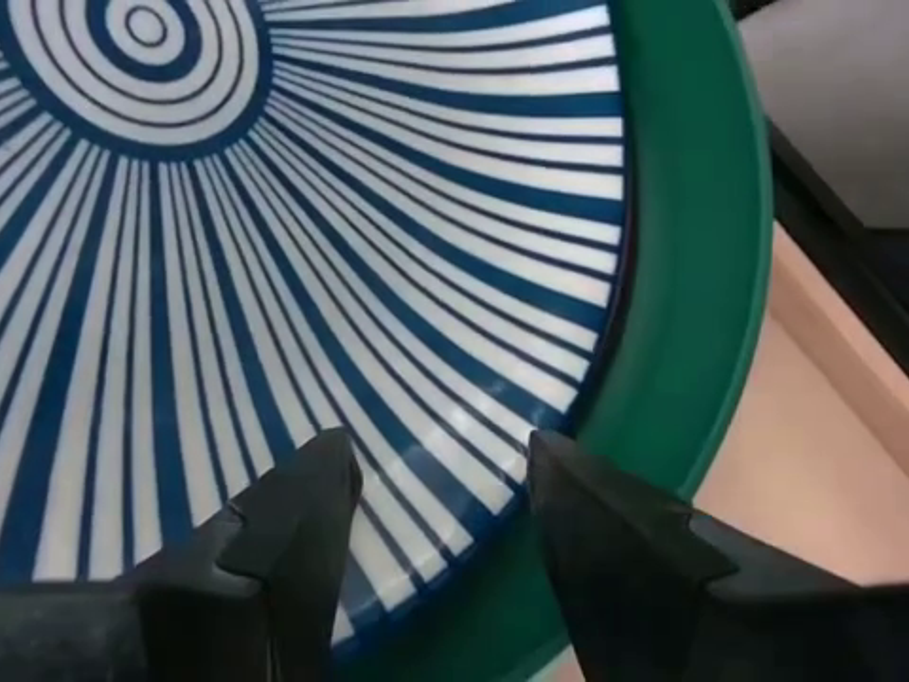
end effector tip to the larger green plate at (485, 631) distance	1.2 inches
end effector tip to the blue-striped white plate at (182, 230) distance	2.8 inches
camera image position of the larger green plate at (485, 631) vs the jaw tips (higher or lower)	lower
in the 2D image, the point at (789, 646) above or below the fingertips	below
